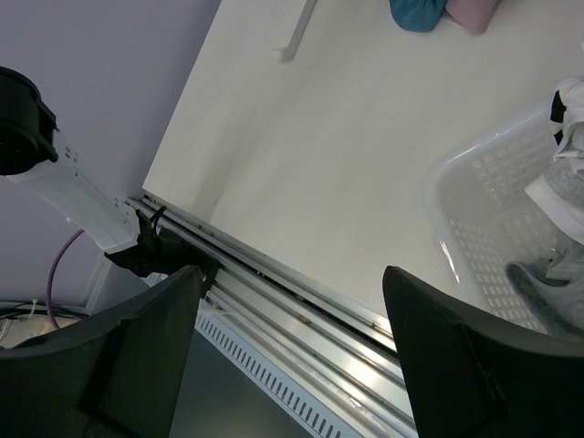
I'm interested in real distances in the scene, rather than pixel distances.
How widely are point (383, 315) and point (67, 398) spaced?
395 mm

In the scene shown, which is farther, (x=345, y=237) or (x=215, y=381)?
(x=215, y=381)

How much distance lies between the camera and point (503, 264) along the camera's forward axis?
33.5 cm

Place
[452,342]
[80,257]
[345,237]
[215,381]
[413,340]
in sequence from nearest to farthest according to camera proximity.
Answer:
[452,342]
[413,340]
[345,237]
[215,381]
[80,257]

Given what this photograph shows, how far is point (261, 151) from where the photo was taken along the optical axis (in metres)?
0.620

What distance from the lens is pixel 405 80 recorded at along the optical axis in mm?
481

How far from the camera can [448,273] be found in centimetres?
29.0

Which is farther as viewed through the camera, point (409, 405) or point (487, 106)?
point (487, 106)

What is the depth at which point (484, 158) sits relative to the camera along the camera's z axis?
304mm

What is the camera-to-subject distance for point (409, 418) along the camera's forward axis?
1.228 feet

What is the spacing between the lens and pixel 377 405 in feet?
1.301

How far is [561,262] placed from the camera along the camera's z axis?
278 millimetres

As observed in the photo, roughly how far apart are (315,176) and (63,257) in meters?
0.639

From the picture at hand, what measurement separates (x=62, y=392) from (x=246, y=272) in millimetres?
514

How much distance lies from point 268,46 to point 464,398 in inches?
28.24

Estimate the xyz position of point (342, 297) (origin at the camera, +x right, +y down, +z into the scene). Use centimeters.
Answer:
(6.0, 9.6, 45.9)

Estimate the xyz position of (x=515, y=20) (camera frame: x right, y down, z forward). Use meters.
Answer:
(0.255, -0.236, 0.411)

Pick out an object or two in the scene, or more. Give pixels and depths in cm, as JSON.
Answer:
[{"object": "basket", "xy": [474, 182], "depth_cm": 32.3}]
